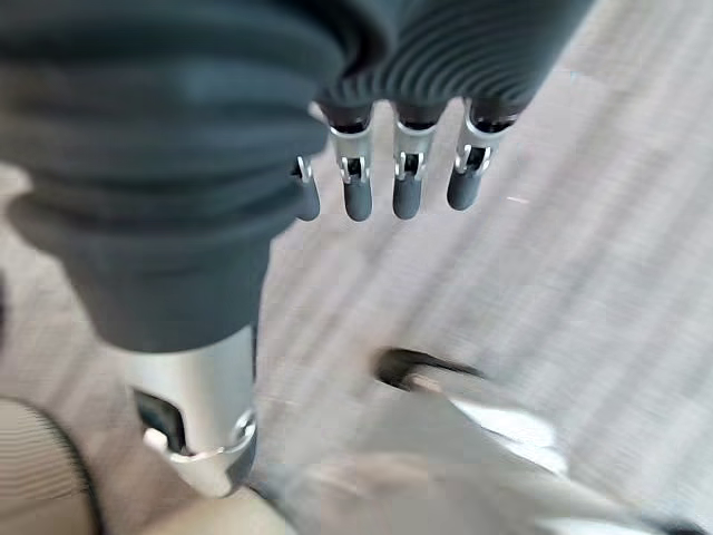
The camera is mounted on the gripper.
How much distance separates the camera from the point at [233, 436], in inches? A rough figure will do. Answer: Roughly 3 in.
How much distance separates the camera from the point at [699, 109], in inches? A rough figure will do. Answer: Roughly 22 in.
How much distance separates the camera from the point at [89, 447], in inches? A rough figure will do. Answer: Roughly 30 in.
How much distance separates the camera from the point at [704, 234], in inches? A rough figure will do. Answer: Roughly 21 in.
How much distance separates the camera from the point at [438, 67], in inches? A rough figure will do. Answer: Roughly 3 in.
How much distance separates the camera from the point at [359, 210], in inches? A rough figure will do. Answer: Roughly 8 in.
